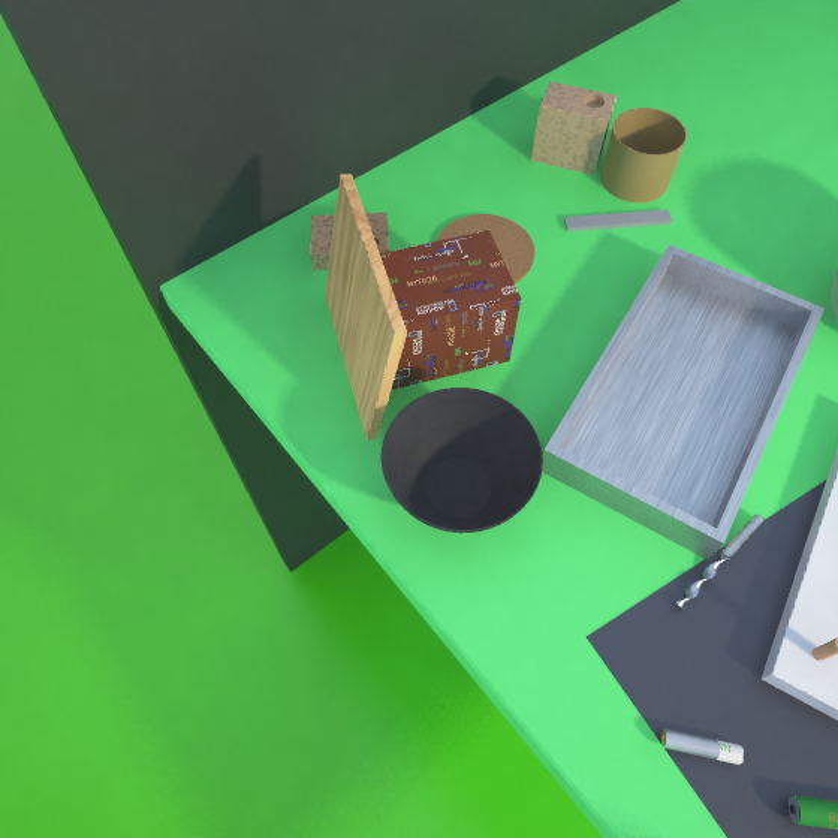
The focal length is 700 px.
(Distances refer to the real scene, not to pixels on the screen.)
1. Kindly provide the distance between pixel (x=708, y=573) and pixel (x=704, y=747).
~10.7 centimetres
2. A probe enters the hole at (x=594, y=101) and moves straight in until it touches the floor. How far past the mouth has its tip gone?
~0.8 centimetres
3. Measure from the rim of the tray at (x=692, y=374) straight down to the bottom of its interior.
~2.3 centimetres
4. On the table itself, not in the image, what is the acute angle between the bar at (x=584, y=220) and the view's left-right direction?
~5 deg
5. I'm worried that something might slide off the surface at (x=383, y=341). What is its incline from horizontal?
~78 deg
